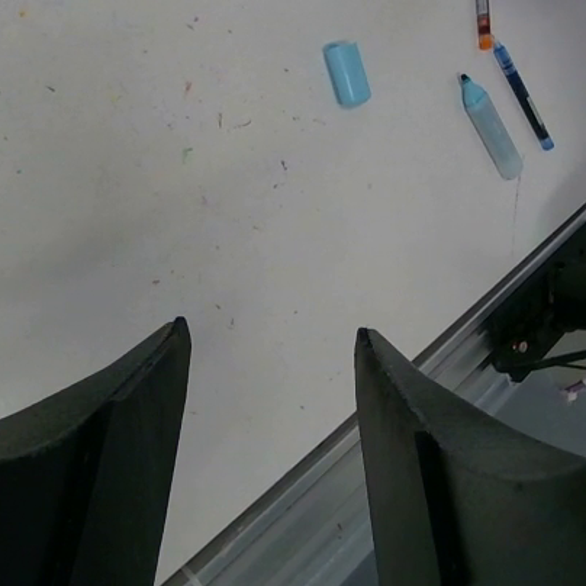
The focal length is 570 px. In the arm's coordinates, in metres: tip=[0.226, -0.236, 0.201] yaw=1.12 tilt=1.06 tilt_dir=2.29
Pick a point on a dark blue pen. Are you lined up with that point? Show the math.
Dark blue pen: at (502, 55)
Where the gripper would land if it went straight down: (85, 316)
Error right in the picture ≈ 0.343 m
Error up in the picture ≈ 0.228 m
Picture right, in the arm's axes = (cos(yaw), sin(yaw)) = (cos(1.12), sin(1.12)) = (0.436, 0.900)
Picture up, in the arm's axes = (-sin(yaw), cos(yaw)) = (-0.900, 0.436)
Move = error right × picture right + error up × picture up = 0.343 × (0.436, 0.900) + 0.228 × (-0.900, 0.436) = (-0.056, 0.408) m
Goal = tip + move = (0.226, -0.236) + (-0.056, 0.408) = (0.170, 0.172) m
Distance to move = √((-0.056)² + 0.408²) = 0.412 m
Lined up (within 0.02 m)? 0.412 ≥ 0.02, so no
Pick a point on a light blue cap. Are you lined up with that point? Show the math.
Light blue cap: at (344, 57)
Where the gripper would land if it went straight down: (85, 316)
Error right in the picture ≈ 0.159 m
Error up in the picture ≈ 0.176 m
Picture right, in the arm's axes = (cos(yaw), sin(yaw)) = (cos(1.12), sin(1.12)) = (0.436, 0.900)
Picture up, in the arm's axes = (-sin(yaw), cos(yaw)) = (-0.900, 0.436)
Move = error right × picture right + error up × picture up = 0.159 × (0.436, 0.900) + 0.176 × (-0.900, 0.436) = (-0.089, 0.220) m
Goal = tip + move = (0.226, -0.236) + (-0.089, 0.220) = (0.137, -0.016) m
Distance to move = √((-0.089)² + 0.220²) = 0.237 m
Lined up (within 0.02 m)? 0.237 ≥ 0.02, so no
